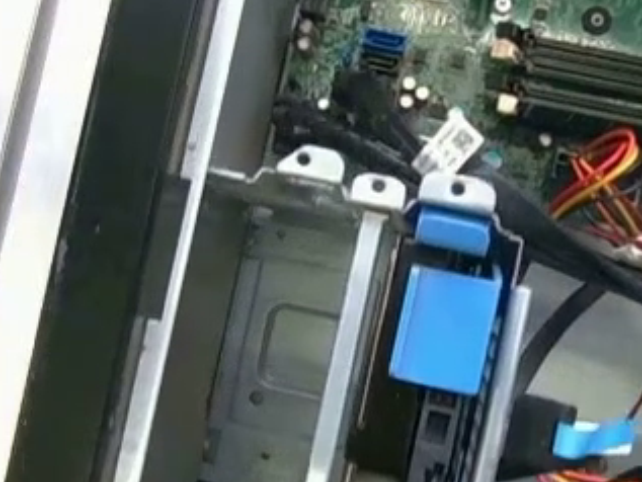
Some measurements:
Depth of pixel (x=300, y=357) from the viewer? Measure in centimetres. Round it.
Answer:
~34 centimetres
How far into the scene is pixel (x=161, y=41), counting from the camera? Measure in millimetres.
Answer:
~176 millimetres
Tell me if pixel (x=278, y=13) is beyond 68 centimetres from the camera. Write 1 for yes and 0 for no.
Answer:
0
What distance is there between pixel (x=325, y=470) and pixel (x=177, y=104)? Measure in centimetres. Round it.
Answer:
~9 centimetres
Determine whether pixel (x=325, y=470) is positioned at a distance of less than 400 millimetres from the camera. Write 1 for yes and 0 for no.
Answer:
1
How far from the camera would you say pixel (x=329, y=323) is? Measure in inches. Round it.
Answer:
~13 inches
